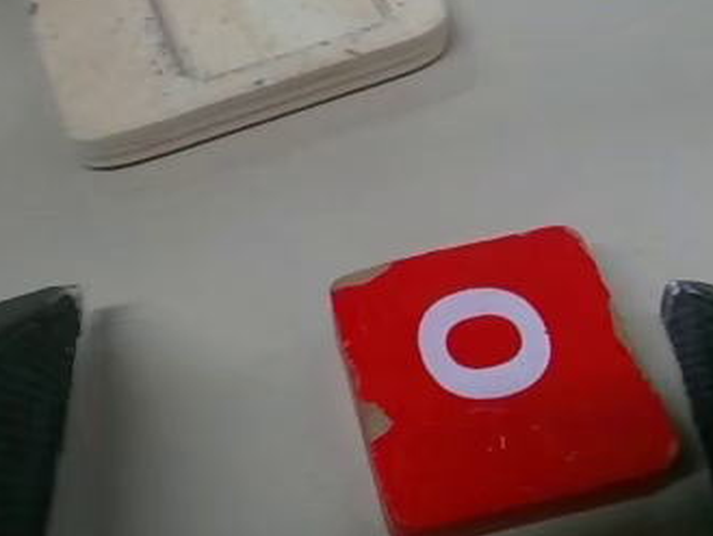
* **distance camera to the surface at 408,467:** 4 in.
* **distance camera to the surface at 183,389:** 4 in.
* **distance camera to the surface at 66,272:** 4 in.
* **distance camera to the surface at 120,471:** 4 in.
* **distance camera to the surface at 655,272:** 4 in.
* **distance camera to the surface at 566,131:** 5 in.
